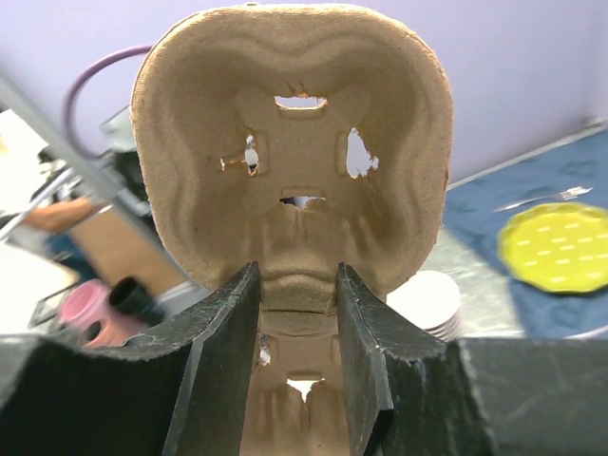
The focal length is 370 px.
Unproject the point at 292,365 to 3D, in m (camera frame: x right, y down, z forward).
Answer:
(-0.009, 0.064, 0.172)

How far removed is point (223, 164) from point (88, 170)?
656mm

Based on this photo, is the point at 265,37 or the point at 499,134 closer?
the point at 265,37

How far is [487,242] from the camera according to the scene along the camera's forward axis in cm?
70.9

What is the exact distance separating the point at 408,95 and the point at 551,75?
0.85 m

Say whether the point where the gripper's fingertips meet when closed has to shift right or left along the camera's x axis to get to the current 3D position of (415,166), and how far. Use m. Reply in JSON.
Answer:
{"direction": "right", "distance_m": 0.041}

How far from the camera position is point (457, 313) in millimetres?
487

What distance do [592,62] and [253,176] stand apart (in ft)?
3.02

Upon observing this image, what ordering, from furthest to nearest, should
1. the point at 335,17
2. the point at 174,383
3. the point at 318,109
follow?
the point at 318,109
the point at 335,17
the point at 174,383

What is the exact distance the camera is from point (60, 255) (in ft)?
4.21

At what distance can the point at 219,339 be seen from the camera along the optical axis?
8.4 cm

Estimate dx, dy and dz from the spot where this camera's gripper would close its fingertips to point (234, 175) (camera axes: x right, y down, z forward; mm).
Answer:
(-26, -39, 4)

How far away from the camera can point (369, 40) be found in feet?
0.36

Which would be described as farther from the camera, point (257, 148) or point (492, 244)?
point (492, 244)

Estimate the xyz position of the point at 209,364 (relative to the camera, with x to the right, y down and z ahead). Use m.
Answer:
(-0.021, 0.029, 0.077)

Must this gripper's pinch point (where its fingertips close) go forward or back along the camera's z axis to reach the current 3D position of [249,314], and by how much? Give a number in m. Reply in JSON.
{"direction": "back", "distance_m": 0.030}

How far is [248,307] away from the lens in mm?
117

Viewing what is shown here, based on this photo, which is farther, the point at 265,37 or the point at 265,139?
the point at 265,139

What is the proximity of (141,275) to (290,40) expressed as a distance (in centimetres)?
99.0

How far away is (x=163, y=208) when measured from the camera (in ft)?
0.44

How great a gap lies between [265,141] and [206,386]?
4.07 inches

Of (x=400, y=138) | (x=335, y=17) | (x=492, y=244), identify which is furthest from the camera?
(x=492, y=244)

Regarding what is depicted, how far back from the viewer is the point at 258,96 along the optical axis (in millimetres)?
142

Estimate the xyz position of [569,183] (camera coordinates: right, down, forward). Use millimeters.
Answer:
(513, -84, 734)

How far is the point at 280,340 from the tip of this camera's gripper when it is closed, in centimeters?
3.6

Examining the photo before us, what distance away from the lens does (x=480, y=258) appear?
0.70 metres

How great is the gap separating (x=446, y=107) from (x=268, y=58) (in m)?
0.06
